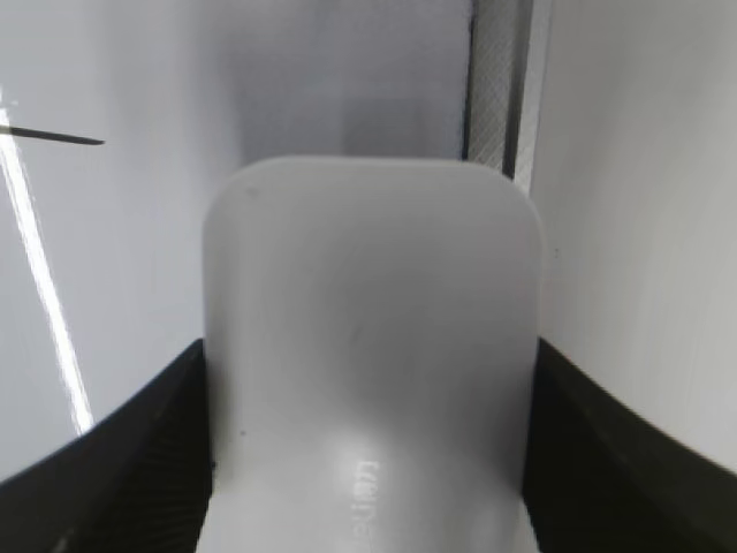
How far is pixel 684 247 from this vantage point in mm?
170

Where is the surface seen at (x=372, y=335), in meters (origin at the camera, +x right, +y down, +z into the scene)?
(0.000, 0.014, 0.100)

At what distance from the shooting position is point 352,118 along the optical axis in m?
0.150

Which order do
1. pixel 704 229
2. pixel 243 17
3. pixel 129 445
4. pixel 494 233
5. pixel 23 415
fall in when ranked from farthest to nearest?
pixel 23 415
pixel 704 229
pixel 243 17
pixel 494 233
pixel 129 445

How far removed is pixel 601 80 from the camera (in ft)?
0.493

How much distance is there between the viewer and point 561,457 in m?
0.093

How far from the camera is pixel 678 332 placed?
0.183 meters

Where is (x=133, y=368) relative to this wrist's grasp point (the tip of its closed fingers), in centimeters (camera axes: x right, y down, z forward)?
(-7.8, 1.2, 6.7)

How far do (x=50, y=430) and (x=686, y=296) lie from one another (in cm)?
21.8

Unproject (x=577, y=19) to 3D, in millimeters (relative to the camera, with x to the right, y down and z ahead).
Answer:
(52, -60, 144)

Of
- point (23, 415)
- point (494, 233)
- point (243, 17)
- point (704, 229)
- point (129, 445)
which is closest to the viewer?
point (129, 445)

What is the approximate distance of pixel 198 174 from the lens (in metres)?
0.159

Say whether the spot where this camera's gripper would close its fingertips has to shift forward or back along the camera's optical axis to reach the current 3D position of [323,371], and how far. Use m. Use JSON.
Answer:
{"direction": "back", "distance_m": 0.020}

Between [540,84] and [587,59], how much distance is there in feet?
0.074

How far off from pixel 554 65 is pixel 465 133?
0.029 m

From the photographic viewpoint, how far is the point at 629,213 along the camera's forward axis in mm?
166

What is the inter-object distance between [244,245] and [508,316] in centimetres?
4.8

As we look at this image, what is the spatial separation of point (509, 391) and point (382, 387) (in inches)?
0.92

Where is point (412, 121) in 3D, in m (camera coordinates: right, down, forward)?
(0.011, -0.035, 0.149)

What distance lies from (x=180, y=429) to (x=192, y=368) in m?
0.013

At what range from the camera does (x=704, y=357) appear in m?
0.186

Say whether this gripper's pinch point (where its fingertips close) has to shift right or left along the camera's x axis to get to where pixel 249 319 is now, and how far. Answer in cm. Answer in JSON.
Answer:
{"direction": "left", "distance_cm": 2.0}

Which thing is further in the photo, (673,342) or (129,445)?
(673,342)

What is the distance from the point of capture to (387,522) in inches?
4.17

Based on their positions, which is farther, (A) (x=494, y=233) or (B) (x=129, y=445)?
(A) (x=494, y=233)

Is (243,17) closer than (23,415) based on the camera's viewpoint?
Yes

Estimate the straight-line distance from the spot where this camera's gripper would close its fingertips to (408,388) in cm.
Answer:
2.1
